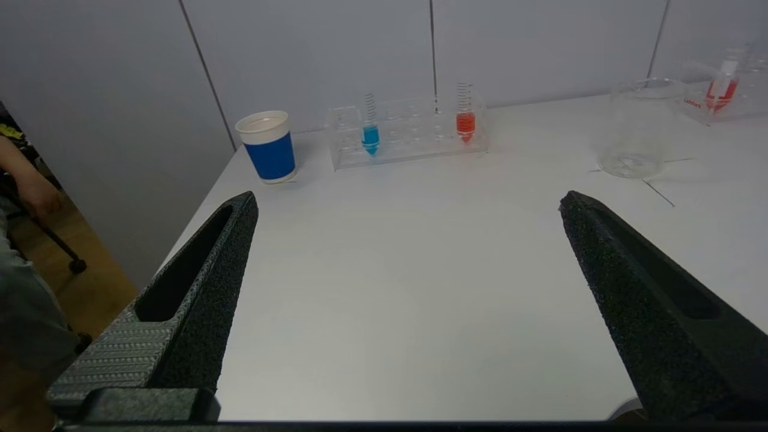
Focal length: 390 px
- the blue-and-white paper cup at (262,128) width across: 6.6 cm
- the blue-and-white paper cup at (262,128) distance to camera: 60.7 cm
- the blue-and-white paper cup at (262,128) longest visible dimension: 11.5 cm
